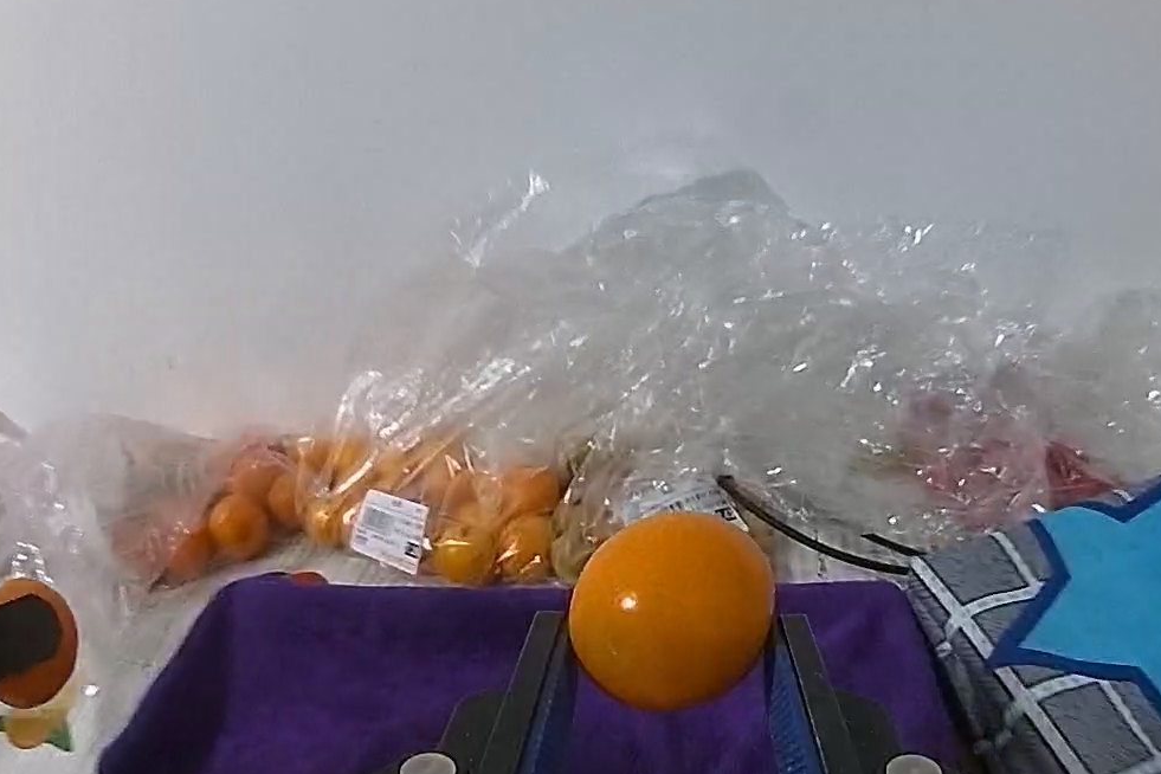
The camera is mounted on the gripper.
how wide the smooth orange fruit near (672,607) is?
My estimate is 3.1 centimeters.
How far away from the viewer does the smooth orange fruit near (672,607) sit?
I'd estimate 10.5 centimeters.
